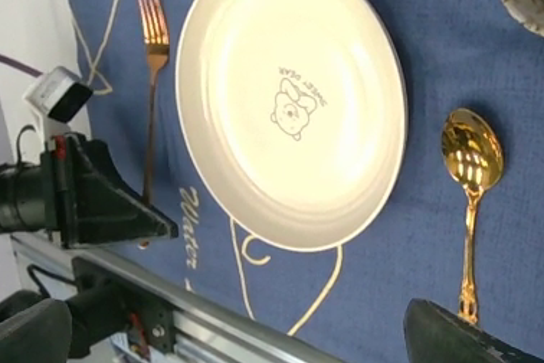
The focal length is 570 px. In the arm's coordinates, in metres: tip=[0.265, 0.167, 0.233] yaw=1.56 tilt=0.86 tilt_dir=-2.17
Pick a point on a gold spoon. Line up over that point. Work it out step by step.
Gold spoon: pixel (472, 151)
Going straight down, the gripper lands at: (527, 144)
Offset right in the image ≈ -0.024 m
Offset up in the image ≈ -0.007 m
Image right, in the arm's axes = (cos(yaw), sin(yaw)) = (cos(1.56), sin(1.56)) = (0.011, 1.000)
Image up, in the arm's axes = (-sin(yaw), cos(yaw)) = (-1.000, 0.011)
Move = offset right · image right + offset up · image up = -0.024 · (0.011, 1.000) + (-0.007) · (-1.000, 0.011) = (0.007, -0.024) m
Goal = tip + move = (0.265, 0.167) + (0.007, -0.024) = (0.272, 0.143) m
Length of the move = √(0.007² + (-0.024)²) = 0.025 m
Lined up already (within 0.02 m)? 0.025 ≥ 0.02, so no
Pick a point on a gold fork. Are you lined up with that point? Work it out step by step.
Gold fork: pixel (150, 2)
Going straight down, the gripper lands at: (527, 144)
Offset right in the image ≈ -0.315 m
Offset up in the image ≈ 0.055 m
Image right, in the arm's axes = (cos(yaw), sin(yaw)) = (cos(1.56), sin(1.56)) = (0.011, 1.000)
Image up, in the arm's axes = (-sin(yaw), cos(yaw)) = (-1.000, 0.011)
Move = offset right · image right + offset up · image up = -0.315 · (0.011, 1.000) + 0.055 · (-1.000, 0.011) = (-0.058, -0.314) m
Goal = tip + move = (0.265, 0.167) + (-0.058, -0.314) = (0.207, -0.147) m
Length of the move = √((-0.058)² + (-0.314)²) = 0.319 m
Lined up (within 0.02 m)? 0.319 ≥ 0.02, so no
